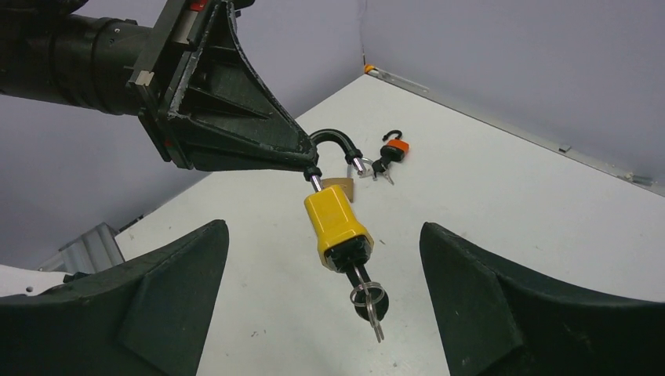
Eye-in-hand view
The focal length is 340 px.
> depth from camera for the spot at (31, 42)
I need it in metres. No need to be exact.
0.19 metres
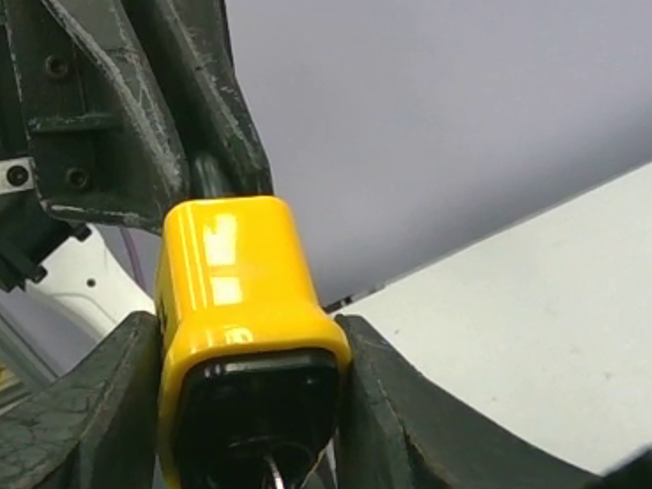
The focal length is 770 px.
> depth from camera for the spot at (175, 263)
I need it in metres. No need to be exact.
0.12 metres
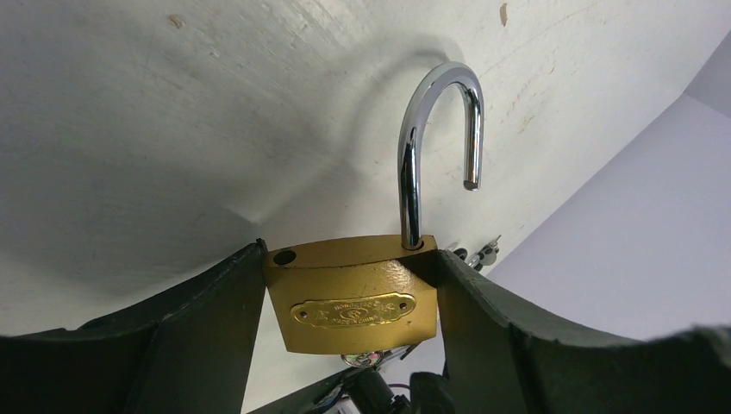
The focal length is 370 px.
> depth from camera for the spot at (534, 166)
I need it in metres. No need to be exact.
0.37 metres
